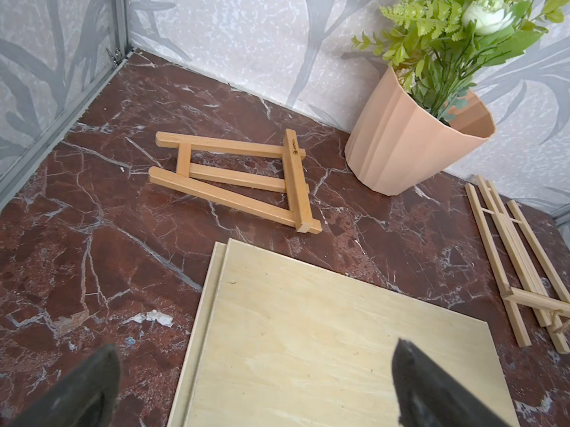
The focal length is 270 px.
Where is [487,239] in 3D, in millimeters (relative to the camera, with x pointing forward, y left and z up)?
(633, -421, -50)

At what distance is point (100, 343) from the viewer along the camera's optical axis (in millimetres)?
279

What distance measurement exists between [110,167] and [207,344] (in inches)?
10.79

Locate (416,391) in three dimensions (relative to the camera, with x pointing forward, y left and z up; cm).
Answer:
(8.7, -3.8, -4.8)

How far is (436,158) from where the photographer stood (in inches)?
18.78

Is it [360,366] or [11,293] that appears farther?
[360,366]

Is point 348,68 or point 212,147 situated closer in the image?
point 212,147

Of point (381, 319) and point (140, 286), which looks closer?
point (140, 286)

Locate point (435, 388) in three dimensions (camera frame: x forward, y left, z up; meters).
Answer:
(0.078, -0.039, -0.043)

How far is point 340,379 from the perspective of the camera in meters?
0.367

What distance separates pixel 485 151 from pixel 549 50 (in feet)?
0.736

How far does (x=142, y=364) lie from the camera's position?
28.7 cm

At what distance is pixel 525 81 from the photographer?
1.938ft

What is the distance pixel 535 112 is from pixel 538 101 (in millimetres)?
27

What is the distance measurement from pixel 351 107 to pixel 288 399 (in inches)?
22.07

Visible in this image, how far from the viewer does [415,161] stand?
1.602ft

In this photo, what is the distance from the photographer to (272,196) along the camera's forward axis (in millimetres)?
475

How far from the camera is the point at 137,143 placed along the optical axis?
0.416 m

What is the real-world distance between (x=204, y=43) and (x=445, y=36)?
1.434 feet

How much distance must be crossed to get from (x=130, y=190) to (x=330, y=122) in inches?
18.60

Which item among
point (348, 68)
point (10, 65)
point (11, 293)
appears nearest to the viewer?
point (11, 293)

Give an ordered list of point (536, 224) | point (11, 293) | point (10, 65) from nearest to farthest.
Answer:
point (11, 293) < point (10, 65) < point (536, 224)

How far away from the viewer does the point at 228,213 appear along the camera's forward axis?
1.387 feet
